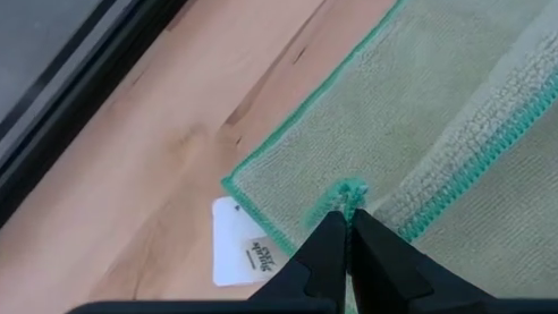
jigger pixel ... Jigger not visible.
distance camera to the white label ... 20.8 centimetres.
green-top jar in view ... No.
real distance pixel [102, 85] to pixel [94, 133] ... 3.4 centimetres.
